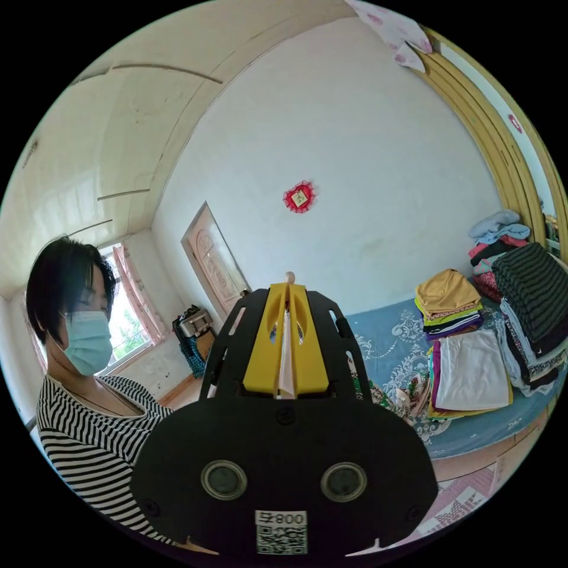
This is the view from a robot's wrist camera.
Is the point at x=423, y=289 at less than 0.48 m from the camera? (Y/N)

N

Is the point at x=386, y=232 at less than 2 m from the camera? (Y/N)

Y

Is the point at x=170, y=300 at less than 2 m from the camera? (Y/N)

N

Is the point at x=239, y=180 at less than 1.4 m from the camera? (Y/N)

N

Is the point at x=352, y=277 at less than 2 m from the camera? (Y/N)

Y

Is the point at x=267, y=203 at less than 1 m from the camera? (Y/N)

N

Check: the point at x=276, y=151 nearer than 1 m to camera? (Y/N)

N

Can you estimate how far the point at x=352, y=277 is from the point at x=170, y=300 in metres? Round it.

About 4.5 m

